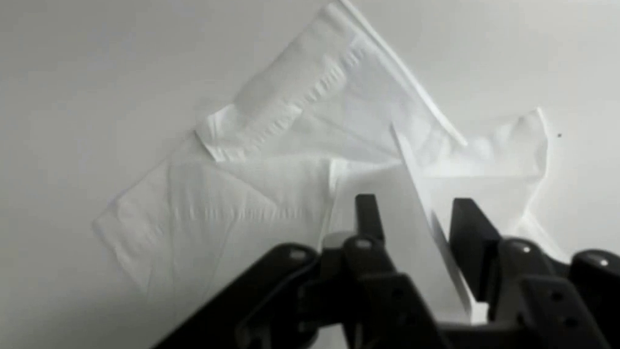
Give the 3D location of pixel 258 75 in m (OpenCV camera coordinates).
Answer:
(-0.028, -0.055, 0.252)

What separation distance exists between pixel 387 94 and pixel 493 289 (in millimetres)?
132

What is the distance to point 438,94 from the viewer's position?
0.756 ft

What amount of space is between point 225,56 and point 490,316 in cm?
19.4

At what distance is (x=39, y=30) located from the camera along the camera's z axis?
28.2 centimetres

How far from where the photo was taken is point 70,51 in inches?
10.98

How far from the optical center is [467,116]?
0.23 metres

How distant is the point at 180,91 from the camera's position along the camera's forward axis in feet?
0.87

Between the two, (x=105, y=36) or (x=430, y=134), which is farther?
(x=105, y=36)

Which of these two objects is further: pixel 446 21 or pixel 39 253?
pixel 39 253

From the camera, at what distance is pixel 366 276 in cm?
10.5

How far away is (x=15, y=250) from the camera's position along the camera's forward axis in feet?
1.00

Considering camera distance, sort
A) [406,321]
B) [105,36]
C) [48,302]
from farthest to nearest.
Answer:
1. [48,302]
2. [105,36]
3. [406,321]

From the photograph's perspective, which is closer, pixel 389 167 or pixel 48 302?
pixel 389 167

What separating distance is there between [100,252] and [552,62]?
0.28 meters

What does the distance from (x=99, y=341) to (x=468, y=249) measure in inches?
9.92

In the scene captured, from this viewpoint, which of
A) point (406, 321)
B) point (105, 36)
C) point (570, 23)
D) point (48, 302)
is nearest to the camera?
point (406, 321)

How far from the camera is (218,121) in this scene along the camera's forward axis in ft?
0.85

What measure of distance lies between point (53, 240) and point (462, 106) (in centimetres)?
26.2

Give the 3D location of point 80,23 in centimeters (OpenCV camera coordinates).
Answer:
(-13.6, -9.0, 27.6)

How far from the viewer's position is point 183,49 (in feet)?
0.86

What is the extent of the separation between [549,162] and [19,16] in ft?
1.04

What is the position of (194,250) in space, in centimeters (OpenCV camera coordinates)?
(-6.8, 4.5, 27.0)
